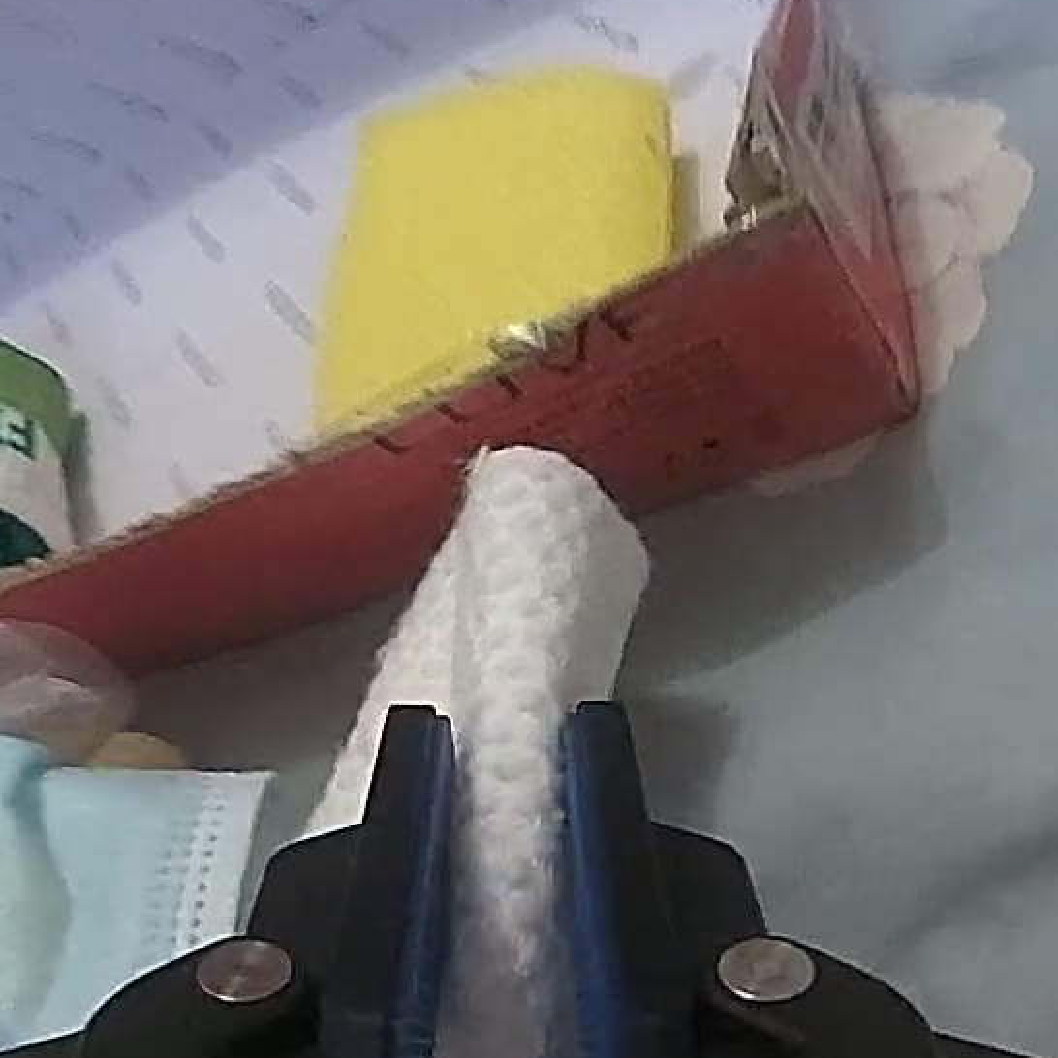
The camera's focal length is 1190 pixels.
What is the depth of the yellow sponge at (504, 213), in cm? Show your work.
Actual span ≈ 6.5 cm
Opposite edges: (324, 291), (673, 142)
Span in the image = sqrt((673 - 324)^2 + (291 - 142)^2) = 379 px
Depth = focal length * actual span / span in the image = 1190 * 6.5 / 379 = 20.4 cm
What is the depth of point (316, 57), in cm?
28.7
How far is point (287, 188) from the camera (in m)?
0.268
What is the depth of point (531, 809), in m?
0.116
